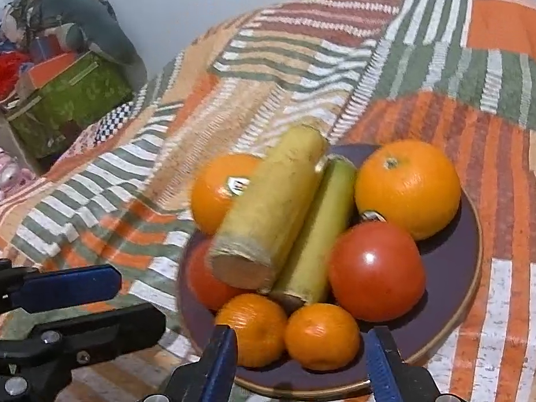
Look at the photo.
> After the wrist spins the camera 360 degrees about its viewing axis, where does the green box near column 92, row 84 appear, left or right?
Left.
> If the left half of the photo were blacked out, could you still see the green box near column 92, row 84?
No.
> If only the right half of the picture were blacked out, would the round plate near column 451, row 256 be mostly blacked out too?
Yes.
